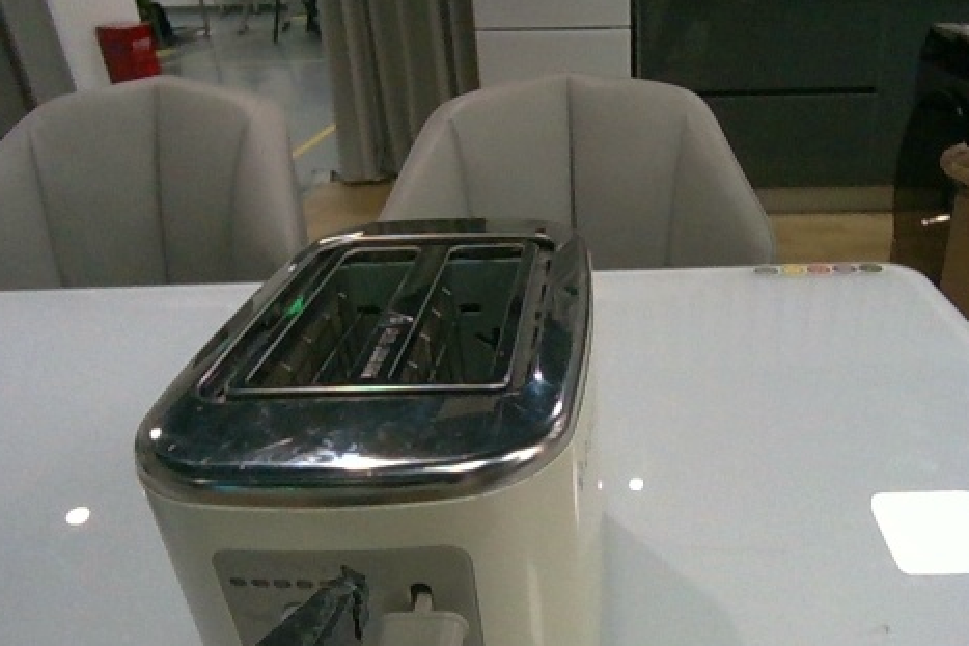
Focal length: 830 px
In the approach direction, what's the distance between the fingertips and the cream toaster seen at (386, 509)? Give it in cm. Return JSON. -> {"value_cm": 12.3}
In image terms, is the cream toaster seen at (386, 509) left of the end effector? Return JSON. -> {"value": true}
